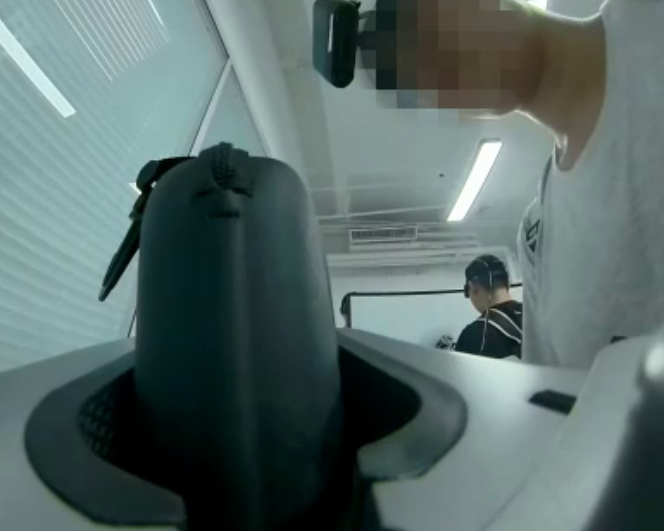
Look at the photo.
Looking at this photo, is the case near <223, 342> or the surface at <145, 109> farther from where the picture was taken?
the surface at <145, 109>
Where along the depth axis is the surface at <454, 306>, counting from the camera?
approx. 158.4cm
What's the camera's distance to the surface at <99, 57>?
approx. 25.0cm
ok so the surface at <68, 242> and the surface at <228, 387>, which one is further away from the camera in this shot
the surface at <68, 242>
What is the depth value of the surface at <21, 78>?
approx. 12.7cm
